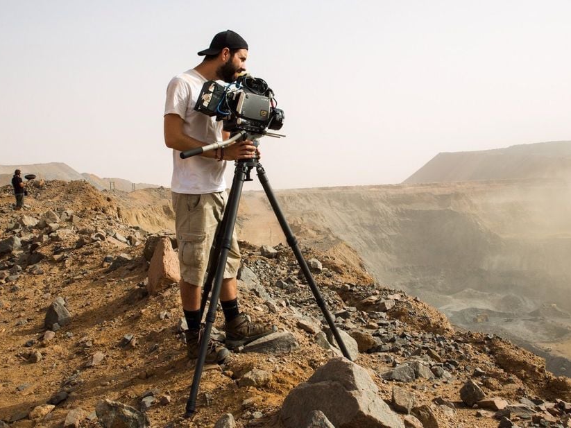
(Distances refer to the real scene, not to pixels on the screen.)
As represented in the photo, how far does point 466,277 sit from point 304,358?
3928cm

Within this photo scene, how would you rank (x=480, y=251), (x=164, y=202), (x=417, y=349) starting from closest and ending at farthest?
(x=417, y=349) → (x=164, y=202) → (x=480, y=251)

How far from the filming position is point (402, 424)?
7.66ft

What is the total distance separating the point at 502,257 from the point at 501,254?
485mm

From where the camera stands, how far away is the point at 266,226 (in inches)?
1289

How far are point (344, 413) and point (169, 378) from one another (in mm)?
1392

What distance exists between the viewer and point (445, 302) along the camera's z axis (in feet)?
113

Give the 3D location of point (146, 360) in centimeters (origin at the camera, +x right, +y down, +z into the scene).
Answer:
(-101, 107, 360)

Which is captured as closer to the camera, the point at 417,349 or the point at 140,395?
the point at 140,395

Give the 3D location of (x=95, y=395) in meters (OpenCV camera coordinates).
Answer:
(-1.22, 1.17, 3.20)

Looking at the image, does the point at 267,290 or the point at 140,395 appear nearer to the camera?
the point at 140,395

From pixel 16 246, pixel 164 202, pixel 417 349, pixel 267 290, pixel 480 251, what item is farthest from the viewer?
pixel 480 251

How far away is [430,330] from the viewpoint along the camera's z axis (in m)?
6.99

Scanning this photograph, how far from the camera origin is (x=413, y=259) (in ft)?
142

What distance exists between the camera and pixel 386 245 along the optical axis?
4388cm

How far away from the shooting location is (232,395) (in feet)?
9.02

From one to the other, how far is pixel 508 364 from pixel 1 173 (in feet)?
271

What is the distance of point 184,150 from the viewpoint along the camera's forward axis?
2.85 meters

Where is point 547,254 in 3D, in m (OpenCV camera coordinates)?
(20.96, 3.22, 36.45)

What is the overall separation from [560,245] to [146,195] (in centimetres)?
3155

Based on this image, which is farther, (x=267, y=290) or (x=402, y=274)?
(x=402, y=274)

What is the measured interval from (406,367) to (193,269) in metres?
2.14

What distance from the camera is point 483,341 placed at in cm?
636
